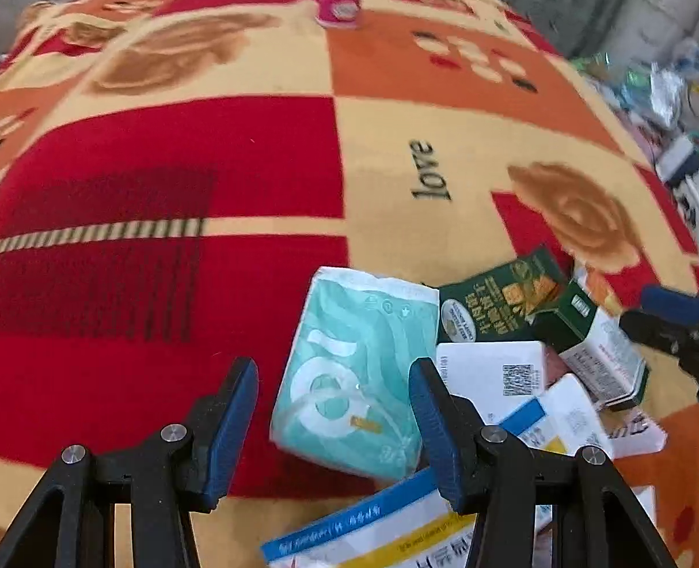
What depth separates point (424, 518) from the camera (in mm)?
91

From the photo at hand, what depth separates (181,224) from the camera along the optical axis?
0.564 ft

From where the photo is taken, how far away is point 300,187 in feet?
0.639

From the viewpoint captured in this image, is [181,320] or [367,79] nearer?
[181,320]

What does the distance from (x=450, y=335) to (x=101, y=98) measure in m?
0.329

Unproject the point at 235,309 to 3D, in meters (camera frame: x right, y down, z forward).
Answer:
(-0.051, 0.012, 0.154)

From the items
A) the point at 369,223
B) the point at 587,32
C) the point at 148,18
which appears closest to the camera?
the point at 369,223

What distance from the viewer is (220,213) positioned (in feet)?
0.586

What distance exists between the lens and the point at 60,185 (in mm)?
174

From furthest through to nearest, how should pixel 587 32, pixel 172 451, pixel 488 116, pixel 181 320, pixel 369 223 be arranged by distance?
pixel 587 32 → pixel 488 116 → pixel 369 223 → pixel 181 320 → pixel 172 451

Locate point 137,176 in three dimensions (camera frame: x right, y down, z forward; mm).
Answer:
(-131, -67, 184)

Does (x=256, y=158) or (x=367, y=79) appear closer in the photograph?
(x=256, y=158)

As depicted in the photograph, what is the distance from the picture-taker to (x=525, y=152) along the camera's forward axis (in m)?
0.248

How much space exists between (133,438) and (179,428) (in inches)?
2.79

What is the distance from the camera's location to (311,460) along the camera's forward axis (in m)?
0.106

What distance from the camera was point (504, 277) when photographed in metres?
0.171

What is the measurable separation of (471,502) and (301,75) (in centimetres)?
29.8

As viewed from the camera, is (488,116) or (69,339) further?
(488,116)

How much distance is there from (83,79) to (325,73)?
0.262 m

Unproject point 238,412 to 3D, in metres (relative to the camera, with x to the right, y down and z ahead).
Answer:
(-0.030, 0.036, 0.091)

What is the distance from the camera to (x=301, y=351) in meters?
0.124

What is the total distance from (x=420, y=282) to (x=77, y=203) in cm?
21.0

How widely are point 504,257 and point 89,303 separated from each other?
22.6cm
